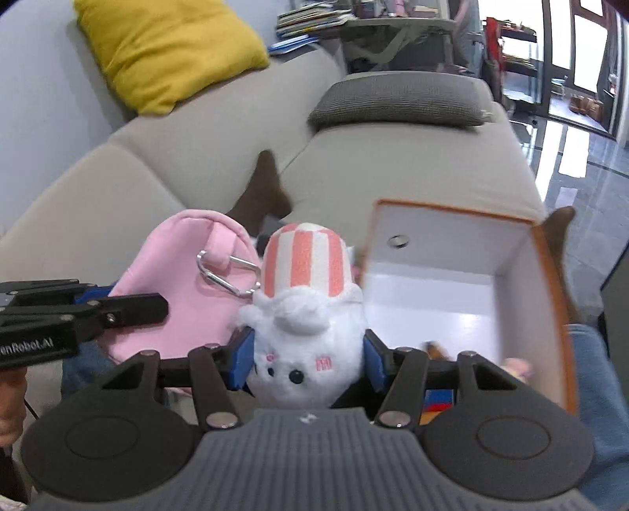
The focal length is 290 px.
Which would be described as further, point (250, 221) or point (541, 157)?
point (541, 157)

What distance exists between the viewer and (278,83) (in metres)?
0.770

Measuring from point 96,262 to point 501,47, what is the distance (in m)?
1.941

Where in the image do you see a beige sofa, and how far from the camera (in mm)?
(393,169), 623 mm

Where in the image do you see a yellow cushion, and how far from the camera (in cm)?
(169, 51), 48.4 cm

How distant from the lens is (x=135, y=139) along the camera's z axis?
46.5 cm

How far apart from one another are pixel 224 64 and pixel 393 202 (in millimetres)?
569

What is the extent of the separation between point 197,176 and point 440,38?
4.415 ft

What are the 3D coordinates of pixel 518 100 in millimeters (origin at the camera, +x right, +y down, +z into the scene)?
(1585, -1266, 1564)

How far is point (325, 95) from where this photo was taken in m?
0.876

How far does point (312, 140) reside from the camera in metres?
0.822

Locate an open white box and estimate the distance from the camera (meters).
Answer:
(452, 275), 0.400 meters

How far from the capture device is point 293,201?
615mm

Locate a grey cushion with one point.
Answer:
(401, 102)

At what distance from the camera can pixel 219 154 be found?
59.6cm

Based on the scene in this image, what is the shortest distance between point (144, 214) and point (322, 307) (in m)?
0.455

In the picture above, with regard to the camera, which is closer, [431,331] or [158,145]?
[431,331]

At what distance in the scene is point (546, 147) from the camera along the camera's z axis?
1.421 metres

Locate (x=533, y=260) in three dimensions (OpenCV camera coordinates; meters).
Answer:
(0.285, -0.007, 0.300)

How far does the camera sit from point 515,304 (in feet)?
1.116

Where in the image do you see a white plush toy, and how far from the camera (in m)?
[307,354], 0.123 m
